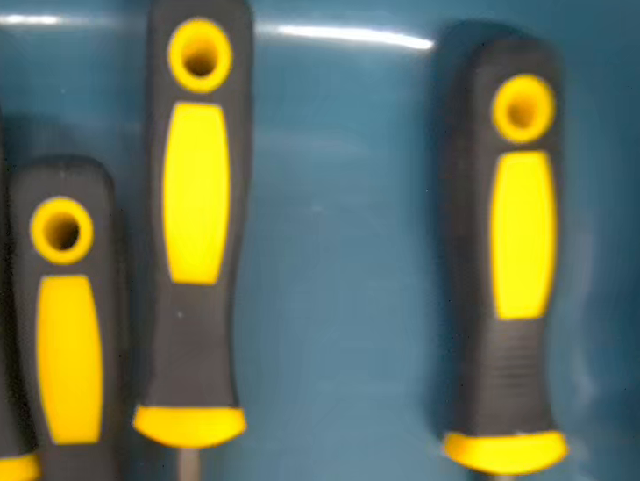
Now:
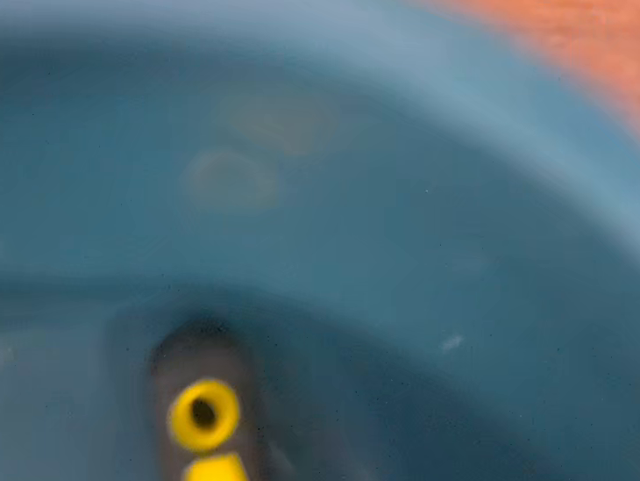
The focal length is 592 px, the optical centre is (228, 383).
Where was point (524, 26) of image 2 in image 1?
out of view
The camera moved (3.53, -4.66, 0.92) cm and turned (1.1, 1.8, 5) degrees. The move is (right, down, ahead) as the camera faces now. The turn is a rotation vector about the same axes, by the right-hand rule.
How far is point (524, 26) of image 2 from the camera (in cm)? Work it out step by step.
In image 1: out of view, so can't triangulate
Depth ≈ 10.0 cm
